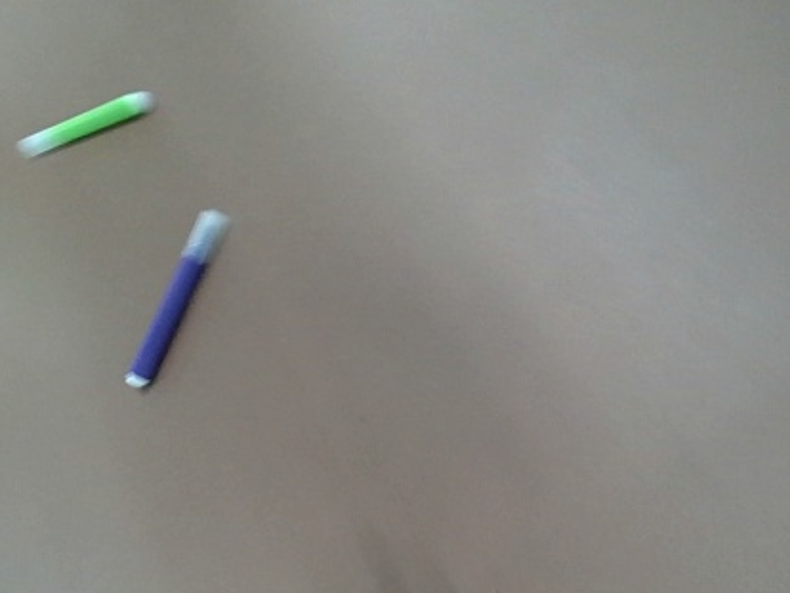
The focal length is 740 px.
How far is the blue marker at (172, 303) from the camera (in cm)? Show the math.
Real size ≈ 13.4 cm
Edge pixels: (133, 385), (217, 212)
Size in pixels = sqrt((217 - 133)^2 + (385 - 212)^2) = 192 px
Depth = focal length * real size / size in pixels = 740 * 13.4 / 192 = 51.6 cm
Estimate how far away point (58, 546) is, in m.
0.532
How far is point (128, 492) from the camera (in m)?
0.509
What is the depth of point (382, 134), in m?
0.463
